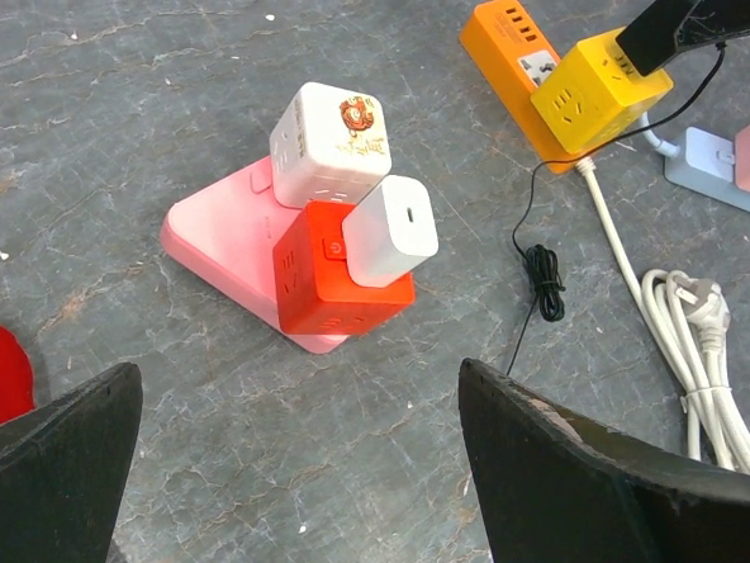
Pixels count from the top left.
Which way would a fan aimed from the red socket block @ [328, 304] at the yellow cube @ [593, 98] push the air, left or right as seen by the camera? Right
Drawing a vertical line through the red socket block @ [328, 304], how many of the yellow cube @ [593, 98] and the red socket block @ [328, 304] lie strictly to its left in the picture: none or one? None
If you cropped rows off the bottom of the photo one at a time, which of the yellow cube @ [593, 98] or the red socket block @ [328, 304] would disappear first? The red socket block
